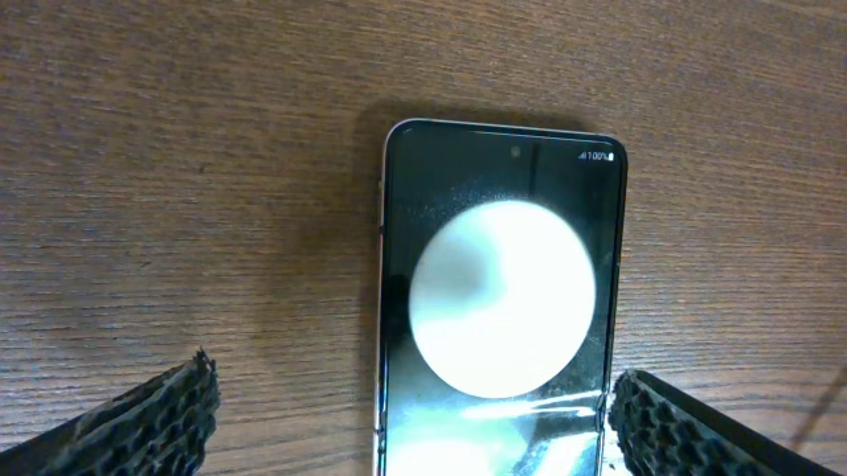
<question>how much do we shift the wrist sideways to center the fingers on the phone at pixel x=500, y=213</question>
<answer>It's 2.2 cm right.</answer>
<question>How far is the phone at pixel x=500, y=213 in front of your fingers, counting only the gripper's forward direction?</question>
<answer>About 3.8 cm.</answer>
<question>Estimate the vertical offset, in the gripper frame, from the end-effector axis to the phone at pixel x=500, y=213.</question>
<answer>Move the gripper 2.7 cm up.</answer>
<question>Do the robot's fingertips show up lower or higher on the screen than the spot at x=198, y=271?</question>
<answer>The robot's fingertips are lower in the camera image.</answer>
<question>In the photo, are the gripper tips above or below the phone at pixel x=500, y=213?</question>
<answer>In the photo, the gripper tips are below the phone at pixel x=500, y=213.</answer>
